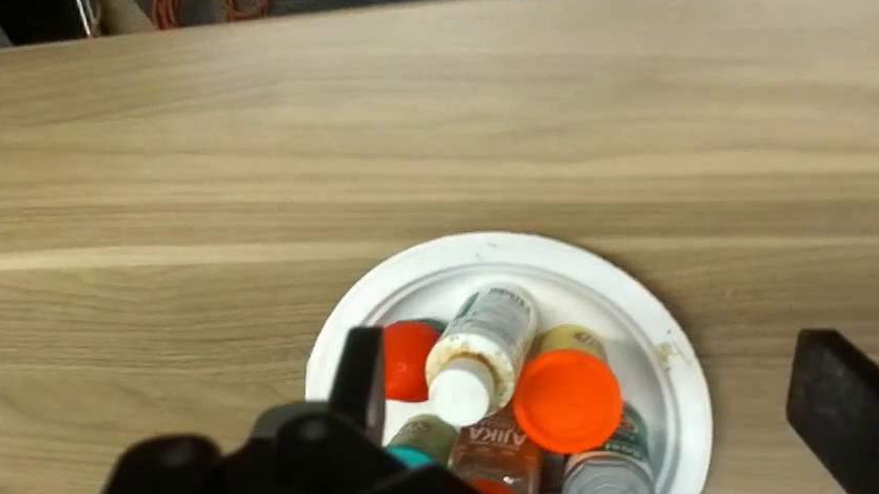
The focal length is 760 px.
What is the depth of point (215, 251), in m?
0.445
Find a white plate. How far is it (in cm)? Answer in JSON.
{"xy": [418, 285], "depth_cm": 41.2}
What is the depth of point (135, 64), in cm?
42.3
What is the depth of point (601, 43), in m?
0.367
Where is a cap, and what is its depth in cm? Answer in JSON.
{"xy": [566, 397], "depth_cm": 36.5}
